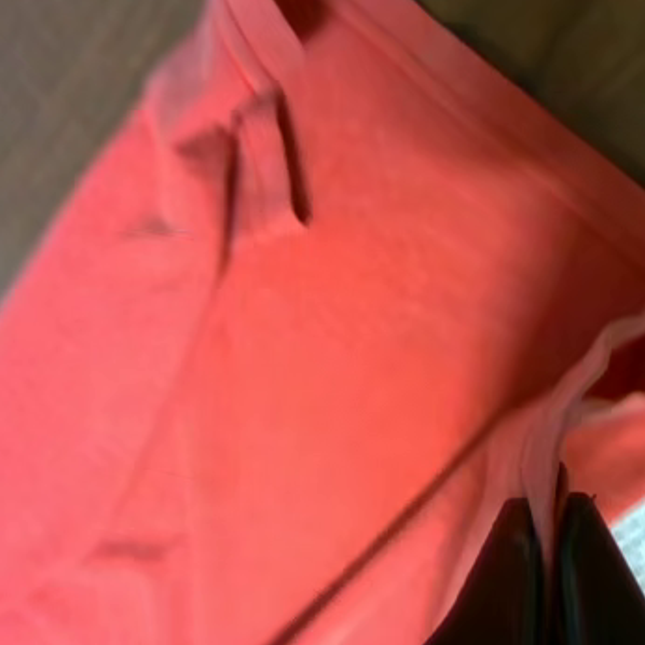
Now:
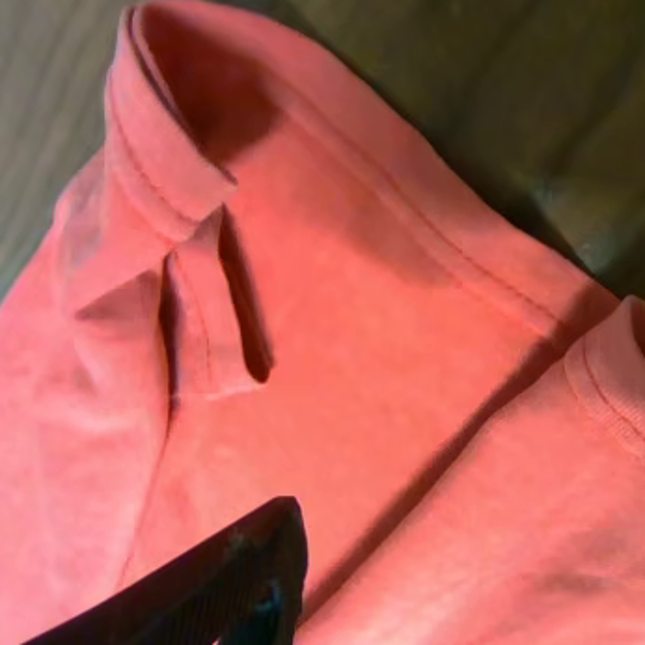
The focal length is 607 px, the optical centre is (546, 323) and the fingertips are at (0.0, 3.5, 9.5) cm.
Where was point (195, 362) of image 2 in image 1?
[249, 210]
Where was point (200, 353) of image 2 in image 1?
[254, 203]
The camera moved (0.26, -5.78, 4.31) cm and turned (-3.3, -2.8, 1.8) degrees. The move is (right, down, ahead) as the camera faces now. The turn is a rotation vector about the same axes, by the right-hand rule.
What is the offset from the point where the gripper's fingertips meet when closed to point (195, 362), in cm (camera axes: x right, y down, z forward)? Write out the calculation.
Same point in image 1: (249, 210)
Lens distortion: small
Without the rotation = (249, 210) rotated by (3.3, 2.8, -1.8) degrees = (278, 185)
Shift in y = 185 - 362 = -177 px
Pixels from centre = 185 - 323 = -138 px
Depth = (focal length * move down - pixels from centre * move ahead) / shift = (607 * (-5.78) - (-138) * 4.31) / (-177) = (-3508.46 - (-594.78)) / (-177) = -2913.68 / (-177) = 16.5 cm
Right of the camera = (x - centre x) * depth / focal length = (195 - 546) * 16.5 / 607 = -9.5 cm
Down from the camera = (y - centre y) * depth / focal length = (362 - 323) * 16.5 / 607 = 1.1 cm
From the fingertips = (right, down, depth) - fingertips = (-9.5, 1.1, 16.5) - (0.0, 3.5, 9.5) = (-9.5, -2.4, 7.0) cm
Between the fingers? no
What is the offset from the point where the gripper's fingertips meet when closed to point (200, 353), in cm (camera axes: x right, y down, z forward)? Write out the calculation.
Same point in image 1: (254, 203)
Lens distortion: small
Without the rotation = (254, 203) rotated by (3.3, 2.8, -1.8) degrees = (282, 178)
Shift in y = 178 - 353 = -175 px
Pixels from centre = 178 - 323 = -145 px
Depth = (focal length * move down - pixels from centre * move ahead) / shift = (607 * (-5.78) - (-145) * 4.31) / (-175) = (-3508.46 - (-624.95)) / (-175) = -2883.51 / (-175) = 16.5 cm
Right of the camera = (x - centre x) * depth / focal length = (200 - 546) * 16.5 / 607 = -9.4 cm
Down from the camera = (y - centre y) * depth / focal length = (353 - 323) * 16.5 / 607 = 0.8 cm
From the fingertips = (right, down, depth) - fingertips = (-9.4, 0.8, 16.5) - (0.0, 3.5, 9.5) = (-9.4, -2.7, 7.0) cm
Between the fingers? no
